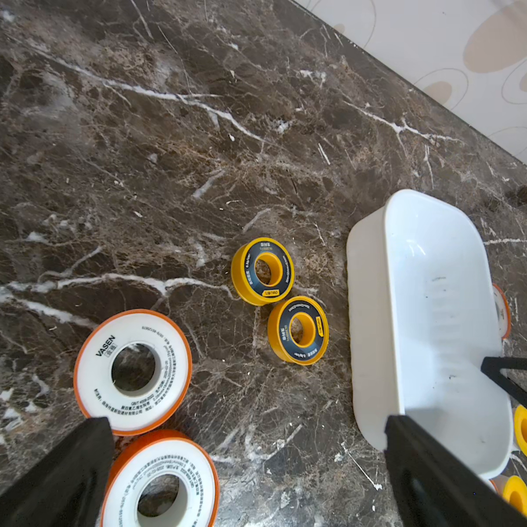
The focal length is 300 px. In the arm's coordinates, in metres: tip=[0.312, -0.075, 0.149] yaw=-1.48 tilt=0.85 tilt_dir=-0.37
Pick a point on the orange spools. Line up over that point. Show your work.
Orange spools: pixel (133, 370)
Spot straight below the gripper: (165, 388)
Offset right in the picture ~ -0.018 m
Offset up in the picture ~ 0.011 m
Picture right, in the arm's axes = (cos(yaw), sin(yaw)) = (cos(-1.48), sin(-1.48)) = (0.091, -0.996)
Picture up, in the arm's axes = (-sin(yaw), cos(yaw)) = (0.996, 0.091)
Move = offset right * picture right + offset up * picture up = -0.018 * (0.091, -0.996) + 0.011 * (0.996, 0.091) = (0.009, 0.019) m
Goal = tip + move = (0.312, -0.075) + (0.009, 0.019) = (0.321, -0.056) m
Length of the move = sqrt(0.009**2 + 0.019**2) = 0.021 m
Lined up before the move (within 0.02 m)? 0.021 >= 0.02, so no
